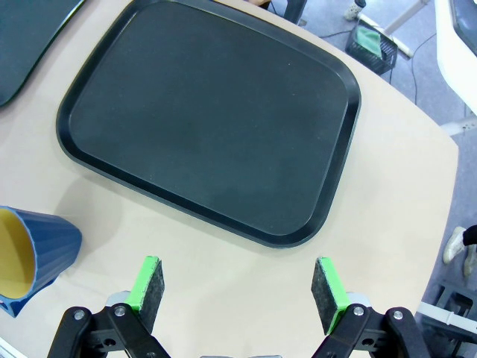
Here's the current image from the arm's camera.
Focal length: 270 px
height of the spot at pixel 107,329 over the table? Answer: approximately 21.1 cm
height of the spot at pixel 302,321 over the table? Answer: approximately 0.0 cm
